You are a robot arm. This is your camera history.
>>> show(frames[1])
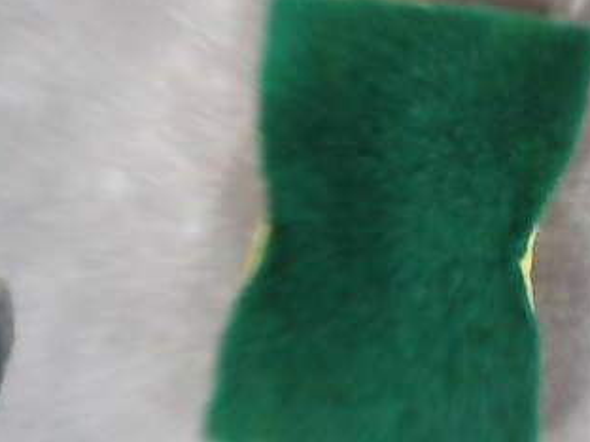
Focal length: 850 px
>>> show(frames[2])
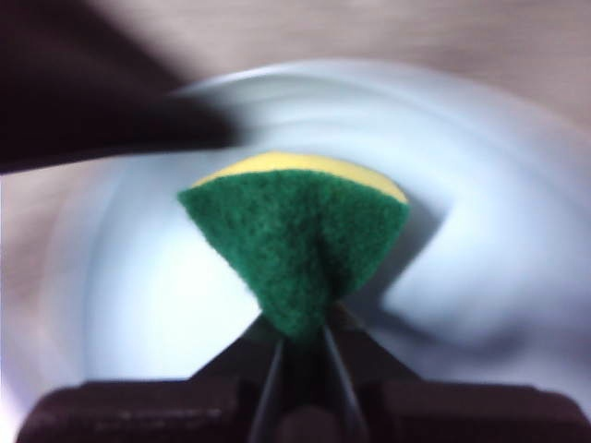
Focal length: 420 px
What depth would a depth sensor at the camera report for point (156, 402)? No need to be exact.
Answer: I'd say 0.07 m.
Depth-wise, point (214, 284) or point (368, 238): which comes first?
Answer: It looks like point (368, 238) is nearer.
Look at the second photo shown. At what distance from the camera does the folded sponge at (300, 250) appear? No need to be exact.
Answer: 0.16 m or so.
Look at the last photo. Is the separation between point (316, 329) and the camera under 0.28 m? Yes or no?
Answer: yes
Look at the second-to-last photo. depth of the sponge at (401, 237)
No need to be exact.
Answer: Estimated at 0.17 m.
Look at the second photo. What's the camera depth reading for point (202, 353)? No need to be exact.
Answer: It's about 0.11 m away.
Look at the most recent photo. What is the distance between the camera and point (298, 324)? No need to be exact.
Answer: Close to 0.16 m.
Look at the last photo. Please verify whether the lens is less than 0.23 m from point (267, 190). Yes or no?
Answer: yes
